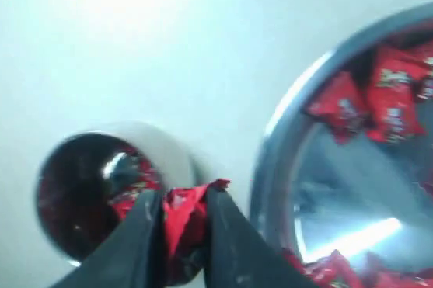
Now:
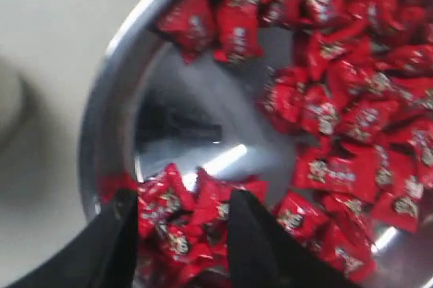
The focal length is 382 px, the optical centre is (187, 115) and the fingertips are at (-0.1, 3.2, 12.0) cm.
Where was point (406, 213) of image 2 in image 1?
out of view
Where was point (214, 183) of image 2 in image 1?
[390, 276]
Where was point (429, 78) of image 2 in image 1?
out of view
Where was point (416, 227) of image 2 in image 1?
out of view
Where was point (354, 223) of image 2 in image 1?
out of view
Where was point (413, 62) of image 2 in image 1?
out of view
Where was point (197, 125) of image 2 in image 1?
[356, 205]
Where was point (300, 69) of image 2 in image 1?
out of view
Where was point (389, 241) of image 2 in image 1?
out of view
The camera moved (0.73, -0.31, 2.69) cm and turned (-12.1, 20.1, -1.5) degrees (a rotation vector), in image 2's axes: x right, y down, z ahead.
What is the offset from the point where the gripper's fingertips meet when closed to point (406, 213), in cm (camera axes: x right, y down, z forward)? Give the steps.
Match in image 1: out of view, so can't triangulate
Depth by eye: about 23.3 cm
Right of the camera: about 13.2 cm
Down from the camera: about 5.9 cm
From the fingertips = (right, down, depth) - fingertips = (13.2, 5.9, 23.3) - (-0.1, 3.2, 12.0) = (13.3, 2.7, 11.3) cm
Between the fingers? no
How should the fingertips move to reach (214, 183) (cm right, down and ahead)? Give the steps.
Match in image 1: (390, 276)
Lens distortion: too large to triangulate
Depth by eye: about 22.0 cm
Right of the camera = (x - centre x) * depth / focal length = (214 - 187) * 22.0 / 382 = 1.6 cm
Down from the camera = (y - centre y) * depth / focal length = (183 - 115) * 22.0 / 382 = 3.9 cm
From the fingertips = (right, down, depth) - fingertips = (1.6, 3.9, 22.0) - (-0.1, 3.2, 12.0) = (1.7, 0.7, 10.0) cm
Between the fingers? no
